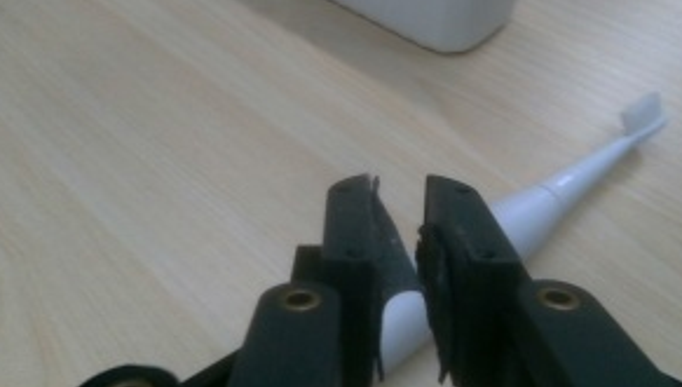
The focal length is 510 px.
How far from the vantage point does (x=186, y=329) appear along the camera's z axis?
6.78 inches

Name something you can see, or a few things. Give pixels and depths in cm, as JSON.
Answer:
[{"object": "white toothbrush", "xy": [582, 177], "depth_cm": 20.0}]

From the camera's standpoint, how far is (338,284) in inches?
3.01

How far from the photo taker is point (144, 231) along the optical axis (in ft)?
0.640

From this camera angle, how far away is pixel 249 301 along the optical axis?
0.179m

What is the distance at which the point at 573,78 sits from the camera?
0.835 ft

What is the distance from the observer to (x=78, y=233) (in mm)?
194

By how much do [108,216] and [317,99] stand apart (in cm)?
10.4

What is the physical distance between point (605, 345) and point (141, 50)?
0.845 ft

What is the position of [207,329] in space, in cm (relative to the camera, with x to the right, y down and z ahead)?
(-4.5, 4.5, 17.2)

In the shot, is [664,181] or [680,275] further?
[664,181]

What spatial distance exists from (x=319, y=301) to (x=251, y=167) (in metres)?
0.151

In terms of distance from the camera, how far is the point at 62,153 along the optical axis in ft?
0.715

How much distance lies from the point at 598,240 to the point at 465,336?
0.145m

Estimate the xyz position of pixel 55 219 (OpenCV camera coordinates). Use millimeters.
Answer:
(-110, 10, 198)

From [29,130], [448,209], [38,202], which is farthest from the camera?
[29,130]

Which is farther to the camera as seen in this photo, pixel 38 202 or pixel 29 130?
pixel 29 130

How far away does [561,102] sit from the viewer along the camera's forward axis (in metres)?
0.244
